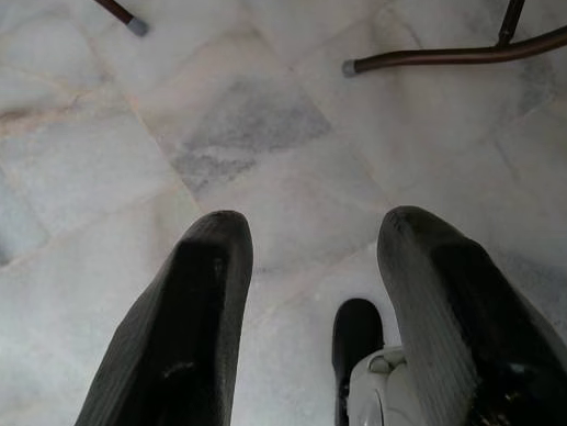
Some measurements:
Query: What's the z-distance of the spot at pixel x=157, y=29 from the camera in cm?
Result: 81.2 cm
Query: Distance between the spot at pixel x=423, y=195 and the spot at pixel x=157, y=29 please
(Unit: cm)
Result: 56.7 cm
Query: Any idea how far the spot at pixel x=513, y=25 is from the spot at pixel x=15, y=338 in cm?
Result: 90.3 cm
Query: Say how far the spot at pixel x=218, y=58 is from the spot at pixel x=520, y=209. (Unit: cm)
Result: 57.1 cm
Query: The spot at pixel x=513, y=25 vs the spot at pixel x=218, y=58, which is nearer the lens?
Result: the spot at pixel x=513, y=25
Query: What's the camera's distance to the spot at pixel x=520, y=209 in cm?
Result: 71.0 cm
